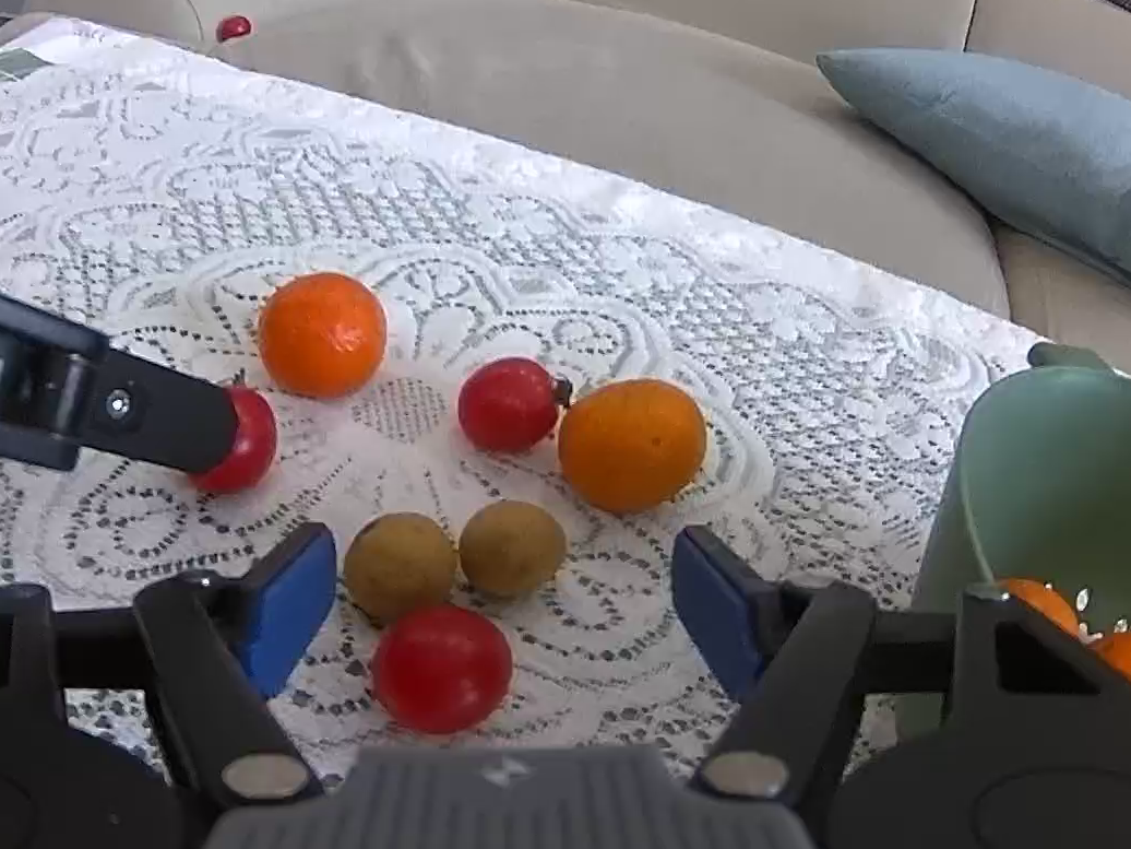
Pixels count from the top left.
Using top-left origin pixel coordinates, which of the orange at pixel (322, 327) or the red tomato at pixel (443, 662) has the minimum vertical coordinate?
The orange
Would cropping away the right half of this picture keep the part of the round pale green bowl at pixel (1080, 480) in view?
No
